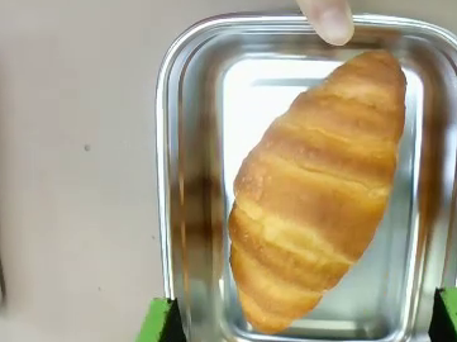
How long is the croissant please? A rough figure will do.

12 cm

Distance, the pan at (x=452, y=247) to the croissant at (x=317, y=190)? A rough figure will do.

6 cm

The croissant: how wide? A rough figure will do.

6 cm

